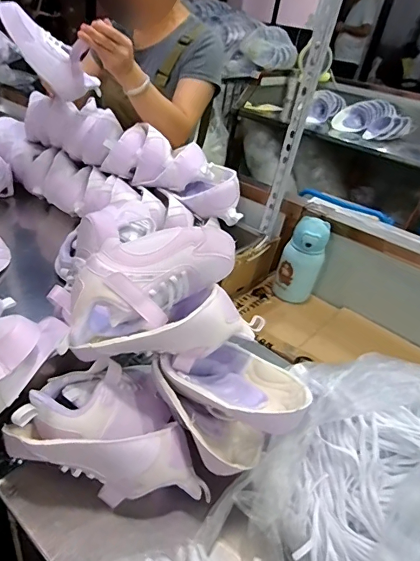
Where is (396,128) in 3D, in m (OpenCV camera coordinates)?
(0.981, -0.798, 2.410)

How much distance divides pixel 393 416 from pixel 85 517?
38.7cm

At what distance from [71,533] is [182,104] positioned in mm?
996

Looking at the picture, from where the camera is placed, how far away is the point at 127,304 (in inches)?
19.95

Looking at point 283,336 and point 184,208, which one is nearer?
point 283,336

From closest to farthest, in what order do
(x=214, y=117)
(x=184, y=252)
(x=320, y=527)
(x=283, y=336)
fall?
(x=320, y=527), (x=184, y=252), (x=283, y=336), (x=214, y=117)

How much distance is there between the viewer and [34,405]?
0.47 metres

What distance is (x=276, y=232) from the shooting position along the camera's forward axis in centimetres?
97.6

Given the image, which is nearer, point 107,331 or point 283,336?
point 107,331

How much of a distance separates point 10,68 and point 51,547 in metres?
1.82

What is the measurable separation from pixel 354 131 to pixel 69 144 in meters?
1.98

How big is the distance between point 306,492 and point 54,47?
95.8 centimetres

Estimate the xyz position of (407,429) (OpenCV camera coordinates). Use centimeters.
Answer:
(22.3, 17.2, 50.2)

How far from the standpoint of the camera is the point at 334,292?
0.94 m

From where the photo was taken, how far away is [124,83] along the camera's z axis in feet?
3.02

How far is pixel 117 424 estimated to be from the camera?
0.51 meters

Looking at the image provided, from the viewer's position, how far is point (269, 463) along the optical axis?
47.7 centimetres

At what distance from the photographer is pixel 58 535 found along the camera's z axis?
18.07 inches

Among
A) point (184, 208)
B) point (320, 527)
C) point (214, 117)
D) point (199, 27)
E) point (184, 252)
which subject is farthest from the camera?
point (214, 117)

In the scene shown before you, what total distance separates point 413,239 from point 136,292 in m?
0.60

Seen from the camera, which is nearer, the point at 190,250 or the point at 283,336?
the point at 190,250

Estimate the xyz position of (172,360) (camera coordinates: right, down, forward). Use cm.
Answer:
(-5.2, 10.7, 55.6)

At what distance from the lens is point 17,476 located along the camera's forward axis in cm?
50.2
